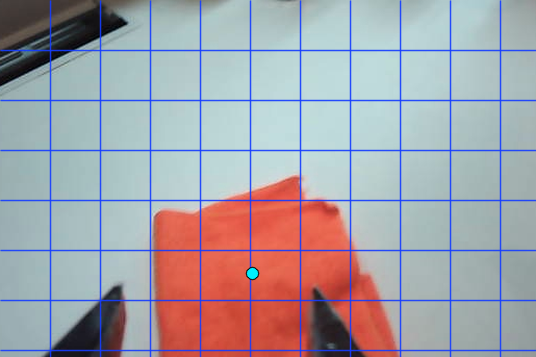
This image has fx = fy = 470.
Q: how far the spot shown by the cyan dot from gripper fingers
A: 10.5 inches
